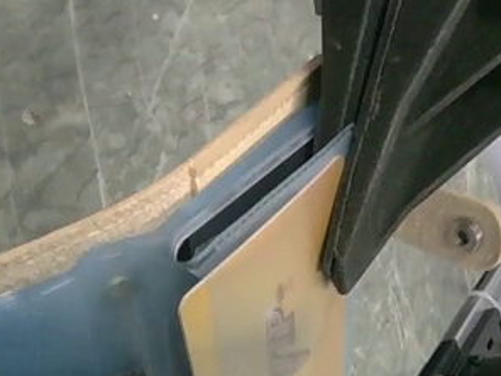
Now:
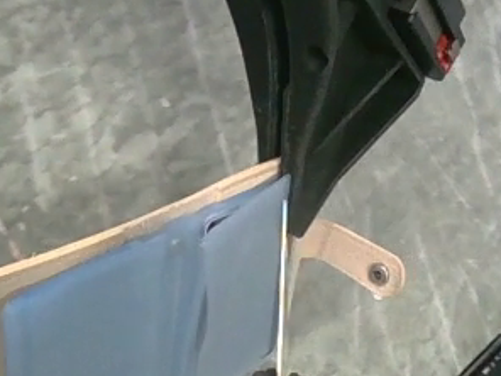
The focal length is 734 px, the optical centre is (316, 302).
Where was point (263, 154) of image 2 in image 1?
moved
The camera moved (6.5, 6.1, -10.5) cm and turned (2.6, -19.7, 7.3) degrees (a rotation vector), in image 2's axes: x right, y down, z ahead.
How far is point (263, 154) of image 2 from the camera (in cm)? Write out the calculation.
Match in image 1: it moved, so can't triangulate
Depth ≈ 28.2 cm
